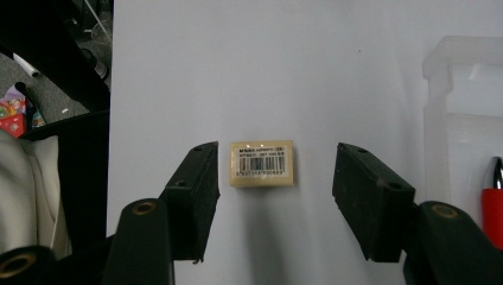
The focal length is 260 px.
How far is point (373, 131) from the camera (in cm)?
14.1
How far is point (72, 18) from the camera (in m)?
1.063
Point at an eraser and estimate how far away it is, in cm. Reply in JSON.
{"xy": [261, 158], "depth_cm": 13.1}
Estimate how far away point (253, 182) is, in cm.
12.9
